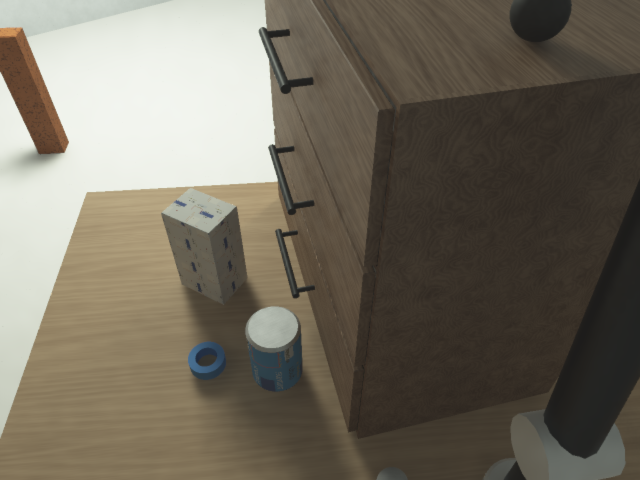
Prompt: What's the distance to the can seen at (275, 348) from the camera position? [inches] Leave out the unit.
Response: 26.0

Prompt: How much more remote from the camera is the box seen at (206, 244) than the surface at (379, 397)? [inches] Leave out the unit.
Response: 5.2

Prompt: Assess if the surface at (603, 85) is at a larger distance from the camera than the surface at (217, 260). Answer yes or no.
Response: No.

Prompt: What's the distance to the surface at (204, 377) from the camera position? [inches] Leave out the unit.
Response: 29.4

